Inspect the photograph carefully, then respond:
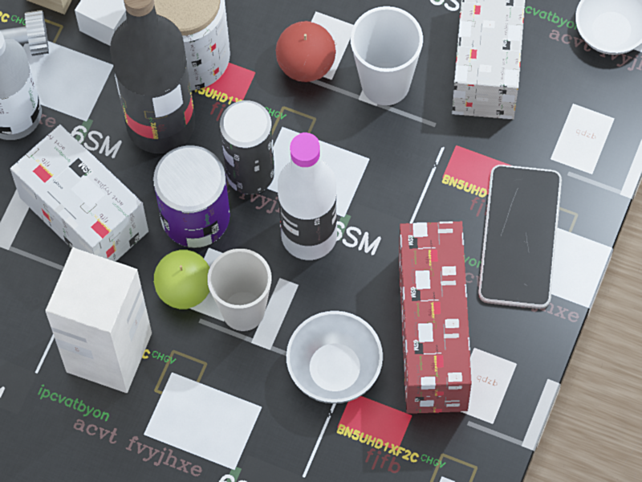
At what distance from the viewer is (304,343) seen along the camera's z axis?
2.59 m

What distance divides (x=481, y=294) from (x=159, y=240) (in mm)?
350

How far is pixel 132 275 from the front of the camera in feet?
8.00

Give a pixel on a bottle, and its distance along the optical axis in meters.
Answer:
[307, 201], 2.506 meters

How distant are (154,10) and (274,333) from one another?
1.255ft

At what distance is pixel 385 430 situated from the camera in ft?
8.44

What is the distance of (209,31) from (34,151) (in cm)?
22.3

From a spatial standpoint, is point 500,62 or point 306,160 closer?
point 306,160

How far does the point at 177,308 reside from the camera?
2.63 metres

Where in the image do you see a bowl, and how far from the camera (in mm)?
[611, 24], 2738 mm

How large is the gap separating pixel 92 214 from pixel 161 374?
184 millimetres

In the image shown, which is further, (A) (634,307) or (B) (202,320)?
(A) (634,307)

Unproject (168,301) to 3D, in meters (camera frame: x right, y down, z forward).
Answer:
(-0.160, 0.063, 2.594)

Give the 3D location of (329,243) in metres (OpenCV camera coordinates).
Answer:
(0.009, 0.002, 2.625)

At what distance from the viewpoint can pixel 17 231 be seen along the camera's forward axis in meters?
2.66

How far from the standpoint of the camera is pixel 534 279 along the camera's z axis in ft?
8.61

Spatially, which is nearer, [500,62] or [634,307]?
[500,62]

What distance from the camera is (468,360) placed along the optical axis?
2503 mm

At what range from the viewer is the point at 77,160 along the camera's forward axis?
8.537ft
